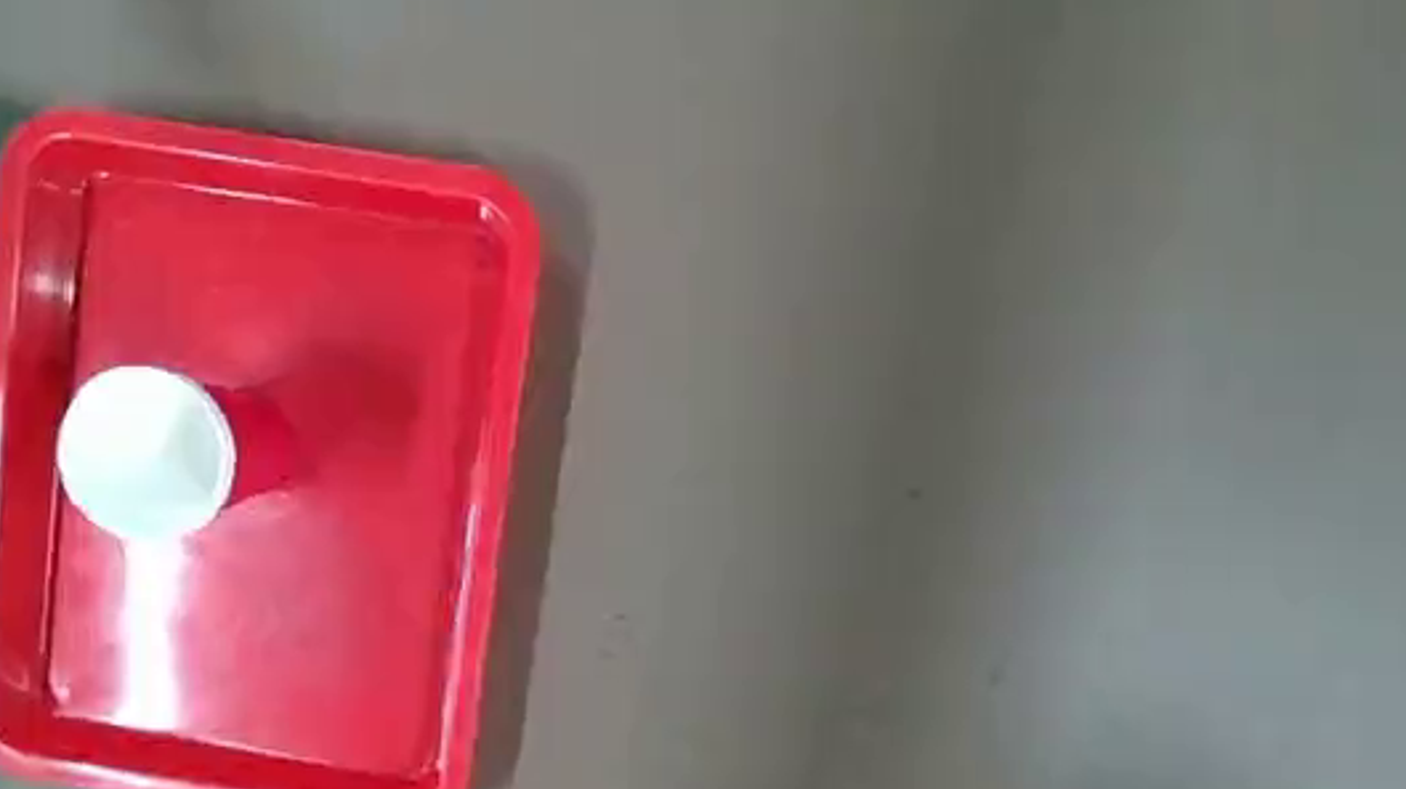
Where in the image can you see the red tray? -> (362, 668)
